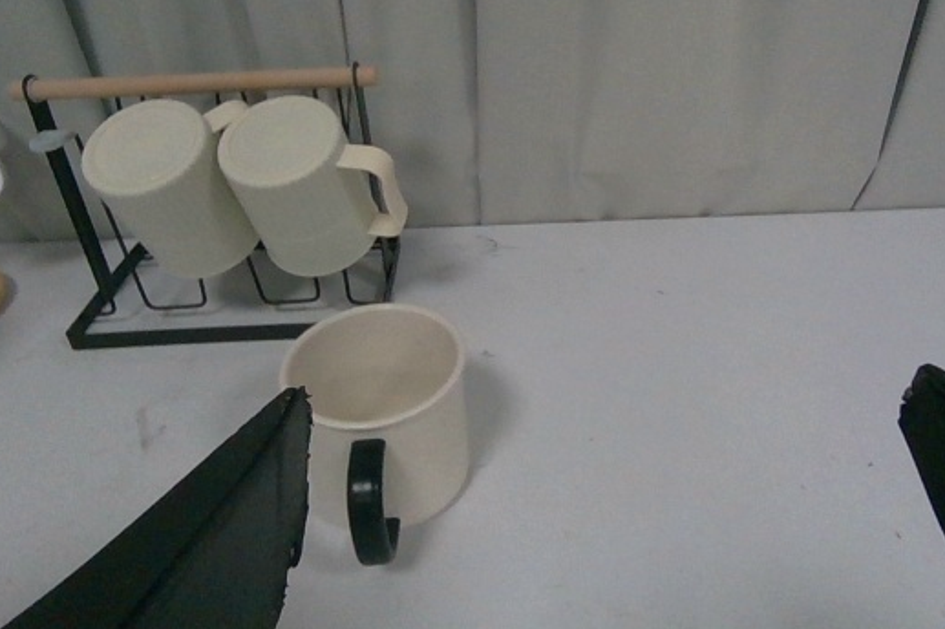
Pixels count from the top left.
Question: from the fingertips, is the small white mug at x=148, y=159 under 0.5 m away
Answer: yes

Question: Estimate depth: the cup at x=381, y=366. Use m. Leave out the unit.
Answer: 0.433

Question: To grab the cup at x=381, y=366, do I steer left or right?
Answer: left

